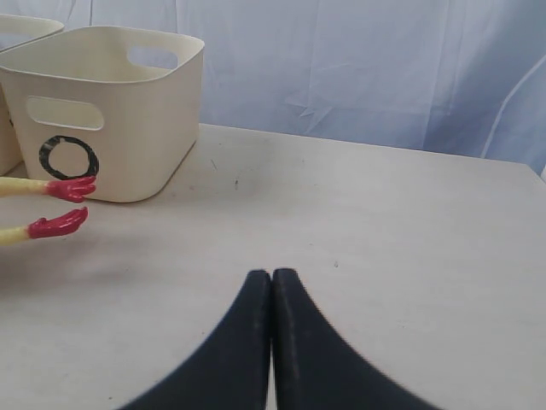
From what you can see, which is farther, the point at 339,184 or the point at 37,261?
the point at 339,184

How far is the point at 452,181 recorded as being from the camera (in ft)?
1.98

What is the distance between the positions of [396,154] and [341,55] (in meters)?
0.20

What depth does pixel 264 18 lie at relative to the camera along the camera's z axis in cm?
72.6

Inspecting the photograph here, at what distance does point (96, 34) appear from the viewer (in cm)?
59.9

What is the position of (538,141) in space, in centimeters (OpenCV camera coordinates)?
(46.9, -8.0, 74.5)

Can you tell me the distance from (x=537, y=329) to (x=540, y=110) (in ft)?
1.58

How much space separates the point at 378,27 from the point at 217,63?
292 millimetres

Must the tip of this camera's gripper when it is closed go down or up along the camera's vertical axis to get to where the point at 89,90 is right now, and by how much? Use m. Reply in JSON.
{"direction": "up", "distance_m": 0.120}

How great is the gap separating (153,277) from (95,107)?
0.17 metres

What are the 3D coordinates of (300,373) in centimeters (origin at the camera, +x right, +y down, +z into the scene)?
(0.5, 3.0, 6.8)

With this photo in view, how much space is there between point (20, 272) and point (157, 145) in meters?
0.17

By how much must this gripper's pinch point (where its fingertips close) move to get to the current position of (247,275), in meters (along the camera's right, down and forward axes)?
(-0.022, 0.051, 0.276)

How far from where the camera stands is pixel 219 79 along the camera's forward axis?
797 mm

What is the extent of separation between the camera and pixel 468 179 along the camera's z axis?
0.61 metres

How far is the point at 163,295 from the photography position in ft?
1.21

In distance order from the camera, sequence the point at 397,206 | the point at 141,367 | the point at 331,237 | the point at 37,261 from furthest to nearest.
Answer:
1. the point at 397,206
2. the point at 331,237
3. the point at 37,261
4. the point at 141,367

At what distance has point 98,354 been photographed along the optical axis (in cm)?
31.4

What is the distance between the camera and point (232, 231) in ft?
1.50

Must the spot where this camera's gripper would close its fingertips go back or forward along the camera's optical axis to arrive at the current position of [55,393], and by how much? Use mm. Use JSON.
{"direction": "forward", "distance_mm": 165}

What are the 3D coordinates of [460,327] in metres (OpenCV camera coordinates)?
(0.164, 0.122, 0.368)

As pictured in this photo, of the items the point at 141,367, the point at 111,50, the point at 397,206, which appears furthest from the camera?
the point at 111,50

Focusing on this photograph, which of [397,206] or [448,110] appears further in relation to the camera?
[448,110]

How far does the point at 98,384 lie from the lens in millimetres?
293

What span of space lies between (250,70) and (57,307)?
54.7 centimetres

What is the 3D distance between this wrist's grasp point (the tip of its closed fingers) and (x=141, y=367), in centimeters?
23.1

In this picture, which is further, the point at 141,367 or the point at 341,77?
the point at 341,77
